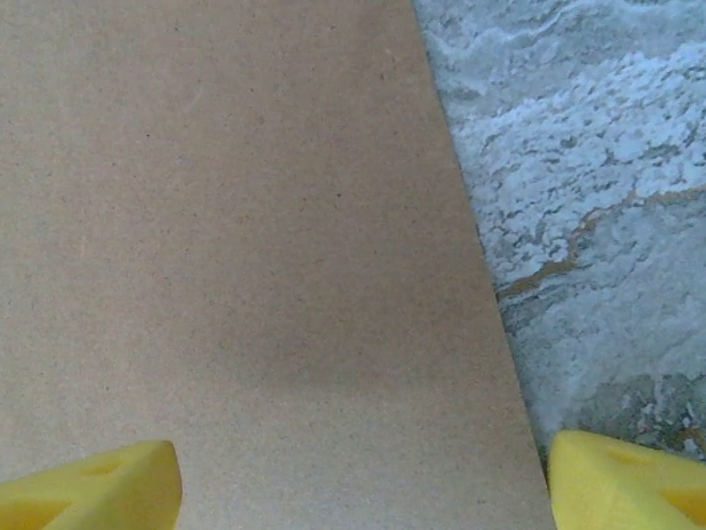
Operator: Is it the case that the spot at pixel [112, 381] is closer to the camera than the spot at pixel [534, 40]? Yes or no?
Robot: No
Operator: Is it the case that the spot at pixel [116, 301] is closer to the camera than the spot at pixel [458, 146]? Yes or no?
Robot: No
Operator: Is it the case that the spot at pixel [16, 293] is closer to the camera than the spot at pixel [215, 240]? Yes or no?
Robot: No
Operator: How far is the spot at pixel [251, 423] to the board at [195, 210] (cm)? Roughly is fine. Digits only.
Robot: 5
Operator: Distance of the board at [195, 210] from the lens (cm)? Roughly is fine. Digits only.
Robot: 11
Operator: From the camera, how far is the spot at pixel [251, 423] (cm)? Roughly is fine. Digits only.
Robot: 11
